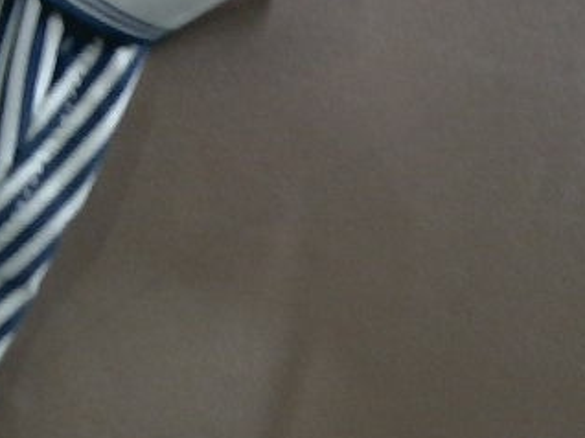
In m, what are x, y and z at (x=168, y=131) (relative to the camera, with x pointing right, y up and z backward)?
(-0.028, 0.020, -0.188)

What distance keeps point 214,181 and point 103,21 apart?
0.044m

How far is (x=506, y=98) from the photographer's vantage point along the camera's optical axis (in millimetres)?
208

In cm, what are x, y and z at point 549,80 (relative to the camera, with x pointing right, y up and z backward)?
(6.3, 3.4, -20.9)

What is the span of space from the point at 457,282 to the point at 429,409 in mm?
32

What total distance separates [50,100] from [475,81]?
0.100 metres

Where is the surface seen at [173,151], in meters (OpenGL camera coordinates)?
(-0.027, 0.015, -0.189)

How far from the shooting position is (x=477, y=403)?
218mm

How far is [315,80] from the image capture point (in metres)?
0.195

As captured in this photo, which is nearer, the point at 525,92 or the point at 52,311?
the point at 52,311

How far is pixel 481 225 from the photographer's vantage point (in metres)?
0.211

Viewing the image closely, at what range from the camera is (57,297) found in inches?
7.40

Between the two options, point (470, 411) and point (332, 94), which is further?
point (470, 411)

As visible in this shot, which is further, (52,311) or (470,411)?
(470,411)

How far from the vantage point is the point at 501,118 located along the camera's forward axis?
0.208m

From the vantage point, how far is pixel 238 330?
0.200 meters

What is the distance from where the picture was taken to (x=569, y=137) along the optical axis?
0.213m

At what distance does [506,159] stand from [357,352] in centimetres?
6.0

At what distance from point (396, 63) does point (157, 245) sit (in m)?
0.070

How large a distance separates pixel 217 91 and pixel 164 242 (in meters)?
0.036

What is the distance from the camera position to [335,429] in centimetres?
21.0
